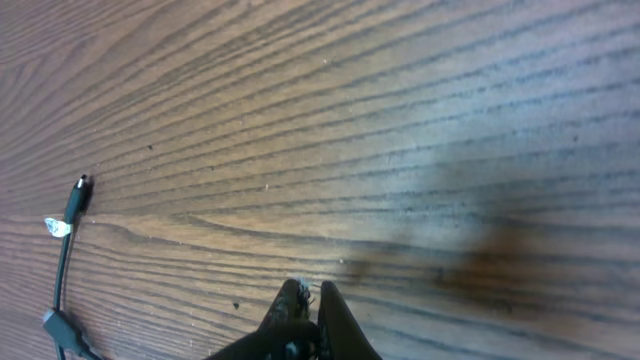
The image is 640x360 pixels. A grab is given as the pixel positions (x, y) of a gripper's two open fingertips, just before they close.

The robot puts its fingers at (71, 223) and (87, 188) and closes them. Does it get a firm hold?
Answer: No

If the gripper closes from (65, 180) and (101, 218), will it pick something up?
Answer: Yes

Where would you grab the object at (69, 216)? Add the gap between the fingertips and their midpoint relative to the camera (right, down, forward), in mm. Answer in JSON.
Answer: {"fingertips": [[58, 193], [100, 224]], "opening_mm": 54, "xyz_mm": [-158, 20, 212]}

